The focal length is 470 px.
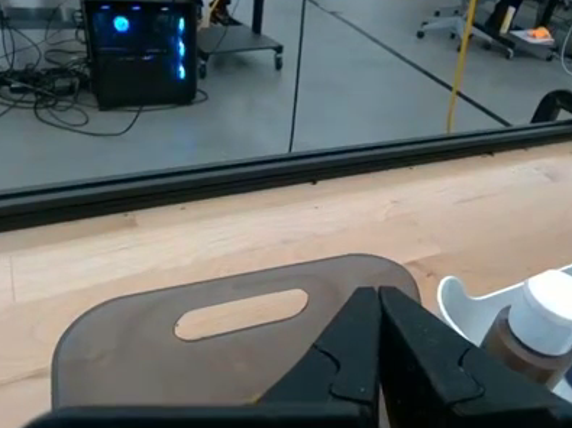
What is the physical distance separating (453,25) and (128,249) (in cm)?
448.7

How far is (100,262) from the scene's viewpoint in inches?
11.89

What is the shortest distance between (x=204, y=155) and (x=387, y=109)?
117.1 cm

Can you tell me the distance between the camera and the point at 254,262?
31.7 centimetres

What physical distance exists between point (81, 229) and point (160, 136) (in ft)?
6.331

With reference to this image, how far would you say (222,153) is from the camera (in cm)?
211.3

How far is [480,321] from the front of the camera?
232 millimetres

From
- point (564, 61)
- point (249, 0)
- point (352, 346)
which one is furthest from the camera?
point (564, 61)

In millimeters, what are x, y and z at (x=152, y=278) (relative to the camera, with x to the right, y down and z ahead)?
(-81, 40, 296)

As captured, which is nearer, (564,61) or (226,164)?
(226,164)

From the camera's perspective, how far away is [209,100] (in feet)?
8.335

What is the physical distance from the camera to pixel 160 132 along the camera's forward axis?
2210 mm

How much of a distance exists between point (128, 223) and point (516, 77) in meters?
3.873

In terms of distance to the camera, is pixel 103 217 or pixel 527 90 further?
pixel 527 90

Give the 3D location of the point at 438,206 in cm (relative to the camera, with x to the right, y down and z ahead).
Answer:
(13.2, -0.7, 39.8)

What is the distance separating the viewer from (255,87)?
8.965 feet

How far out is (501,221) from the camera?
388 millimetres

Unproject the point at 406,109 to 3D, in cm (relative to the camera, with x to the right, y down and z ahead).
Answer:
(71.2, -61.9, 272.2)

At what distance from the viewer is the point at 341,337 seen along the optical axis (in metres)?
0.078

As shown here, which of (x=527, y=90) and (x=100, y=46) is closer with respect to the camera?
(x=100, y=46)

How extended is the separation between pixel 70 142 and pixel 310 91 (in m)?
1.338

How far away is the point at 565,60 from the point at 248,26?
2943 millimetres

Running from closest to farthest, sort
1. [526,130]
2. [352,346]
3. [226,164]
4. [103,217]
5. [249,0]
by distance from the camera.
[352,346] → [103,217] → [226,164] → [526,130] → [249,0]
